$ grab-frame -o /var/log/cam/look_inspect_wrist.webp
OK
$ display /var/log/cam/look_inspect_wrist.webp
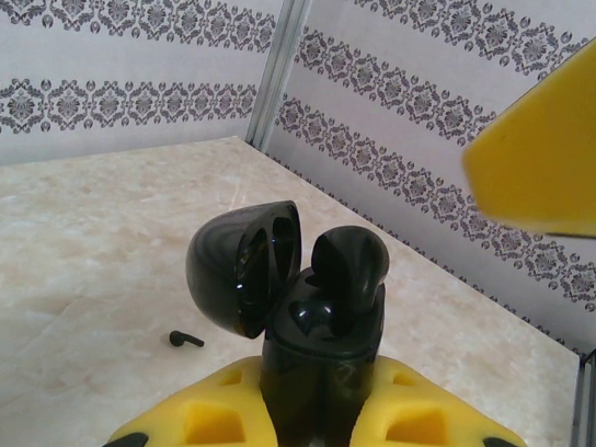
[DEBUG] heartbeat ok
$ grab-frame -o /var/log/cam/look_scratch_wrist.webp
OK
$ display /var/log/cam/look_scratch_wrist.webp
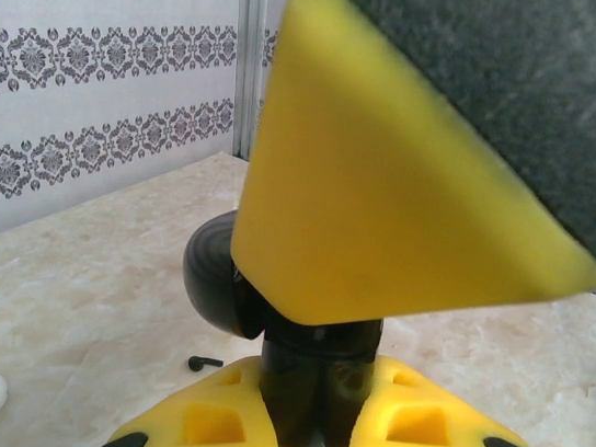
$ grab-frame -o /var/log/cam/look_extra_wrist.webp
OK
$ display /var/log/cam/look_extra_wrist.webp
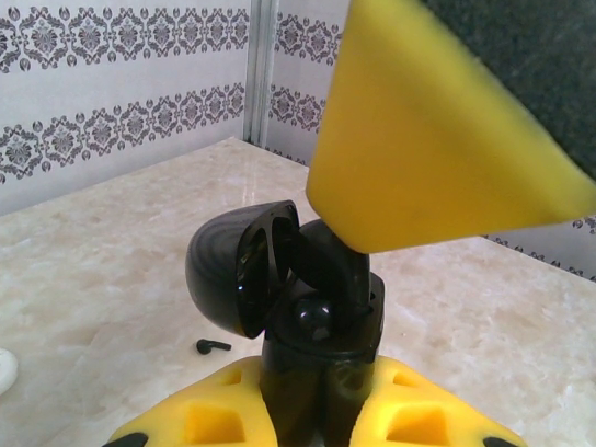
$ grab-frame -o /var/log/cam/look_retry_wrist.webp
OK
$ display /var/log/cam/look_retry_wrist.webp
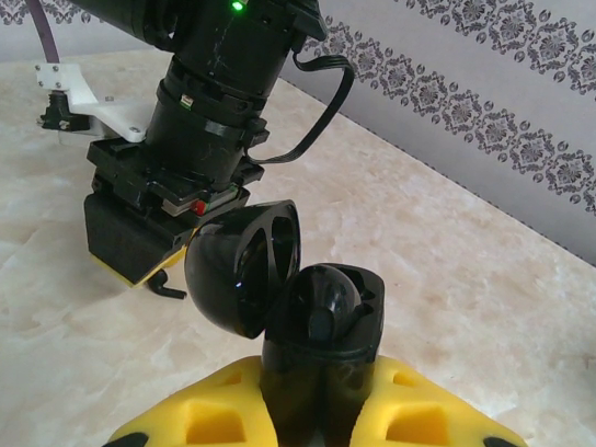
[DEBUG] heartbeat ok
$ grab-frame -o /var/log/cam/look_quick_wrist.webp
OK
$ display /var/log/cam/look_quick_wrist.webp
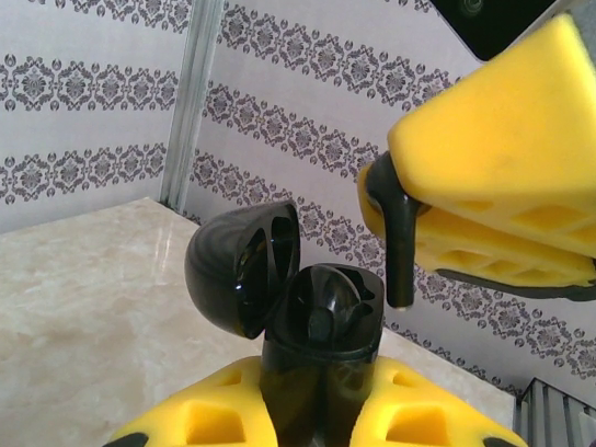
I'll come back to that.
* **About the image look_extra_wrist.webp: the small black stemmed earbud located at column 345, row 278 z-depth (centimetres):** 7.9
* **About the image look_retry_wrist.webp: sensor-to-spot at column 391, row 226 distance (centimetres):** 48.9
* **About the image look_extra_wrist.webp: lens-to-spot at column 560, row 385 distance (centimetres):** 42.4
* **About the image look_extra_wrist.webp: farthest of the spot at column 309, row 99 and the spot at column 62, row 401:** spot at column 309, row 99
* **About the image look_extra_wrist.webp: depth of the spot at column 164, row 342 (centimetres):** 41.4
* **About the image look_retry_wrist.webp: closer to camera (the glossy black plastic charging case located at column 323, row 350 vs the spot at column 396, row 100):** glossy black plastic charging case located at column 323, row 350
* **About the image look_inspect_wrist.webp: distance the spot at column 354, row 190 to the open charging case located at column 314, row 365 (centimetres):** 78.2
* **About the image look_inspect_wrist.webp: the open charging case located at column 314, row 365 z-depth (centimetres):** 7.2
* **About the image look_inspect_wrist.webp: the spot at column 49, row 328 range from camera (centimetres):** 37.3
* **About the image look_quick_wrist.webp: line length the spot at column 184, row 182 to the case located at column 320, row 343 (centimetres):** 84.4
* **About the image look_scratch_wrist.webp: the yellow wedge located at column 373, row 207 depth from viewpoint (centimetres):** 4.3
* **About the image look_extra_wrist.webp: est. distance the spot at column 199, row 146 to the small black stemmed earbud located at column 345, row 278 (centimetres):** 79.0
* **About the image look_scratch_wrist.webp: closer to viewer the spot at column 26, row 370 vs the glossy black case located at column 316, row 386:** glossy black case located at column 316, row 386
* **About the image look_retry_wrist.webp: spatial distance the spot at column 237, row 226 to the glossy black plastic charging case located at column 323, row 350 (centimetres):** 2.6
